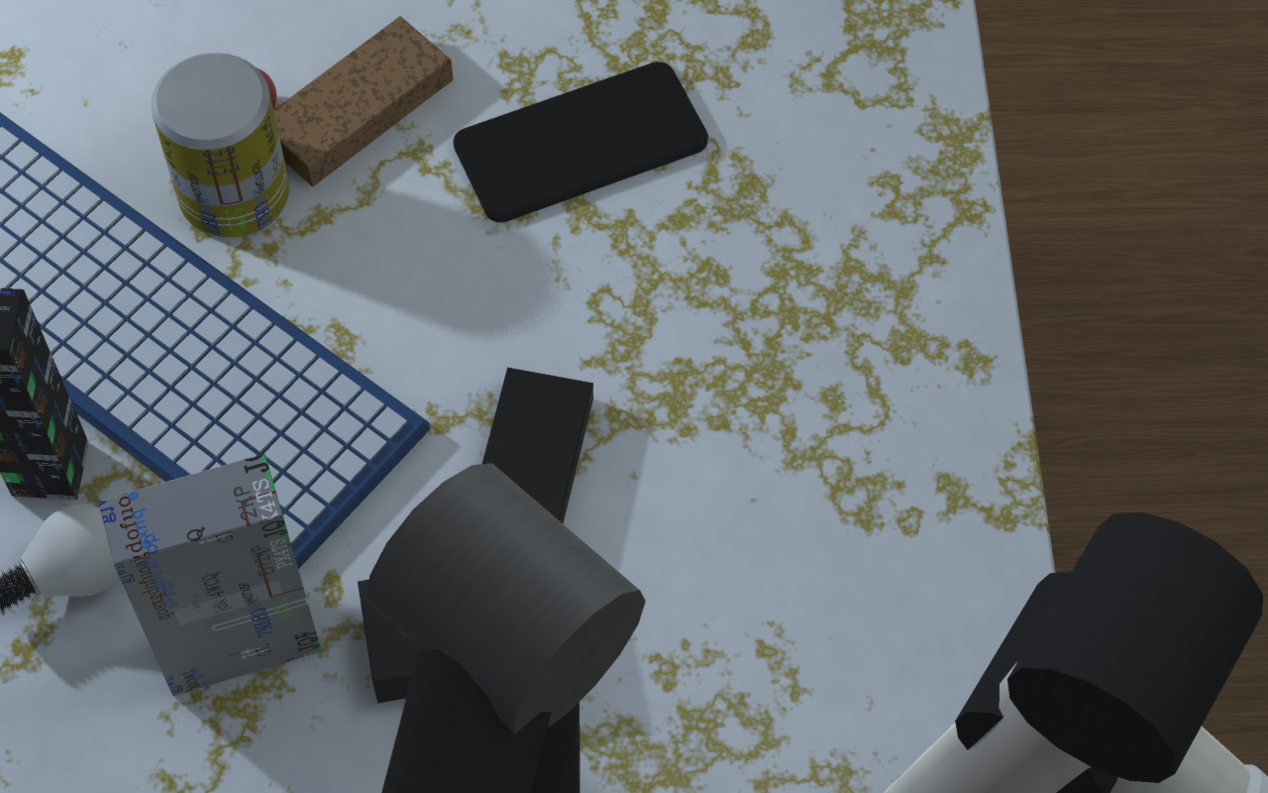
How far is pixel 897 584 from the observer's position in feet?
4.682

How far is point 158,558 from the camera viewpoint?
1.234 meters

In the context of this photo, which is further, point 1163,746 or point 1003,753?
point 1003,753

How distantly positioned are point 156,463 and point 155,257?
0.151 m

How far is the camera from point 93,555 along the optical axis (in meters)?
1.380

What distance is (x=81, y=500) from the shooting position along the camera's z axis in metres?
1.451

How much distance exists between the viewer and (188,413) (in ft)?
4.793

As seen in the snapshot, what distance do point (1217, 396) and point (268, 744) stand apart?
3.773 ft

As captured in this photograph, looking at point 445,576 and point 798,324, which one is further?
point 798,324

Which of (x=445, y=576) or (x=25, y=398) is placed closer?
(x=445, y=576)

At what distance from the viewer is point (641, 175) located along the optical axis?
1.570 metres

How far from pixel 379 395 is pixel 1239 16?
1.296 m

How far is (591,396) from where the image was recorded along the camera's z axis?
1475 mm

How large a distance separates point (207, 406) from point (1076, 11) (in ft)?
4.171

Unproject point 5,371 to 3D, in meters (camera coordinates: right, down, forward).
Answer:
(-0.351, -0.014, 1.308)

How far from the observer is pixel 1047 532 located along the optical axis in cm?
144.5

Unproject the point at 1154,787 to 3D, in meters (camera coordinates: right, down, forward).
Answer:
(0.191, 0.143, 0.859)
